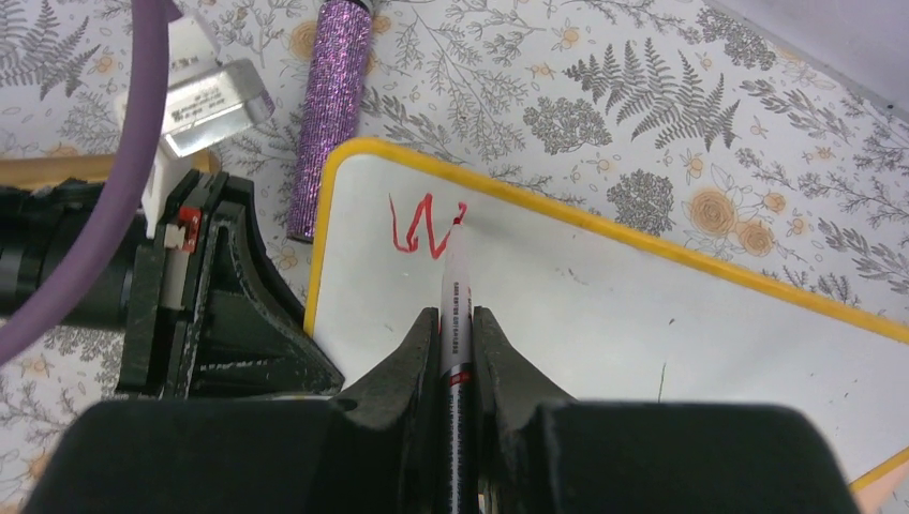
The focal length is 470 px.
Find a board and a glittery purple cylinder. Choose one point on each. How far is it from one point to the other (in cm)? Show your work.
Board: at (645, 321), depth ≈ 20.3 cm
Glittery purple cylinder: at (326, 117), depth ≈ 33.0 cm
Offset in the image plane ≈ 21.9 cm
Depth offset = 33.0 − 20.3 = 12.7 cm
Distance = √(offset in the image plane² + depth offset²) = √(21.9² + 12.7²) = 25.3 cm
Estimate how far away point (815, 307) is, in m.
0.186
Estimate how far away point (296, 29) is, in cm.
38.3
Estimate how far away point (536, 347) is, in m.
0.222
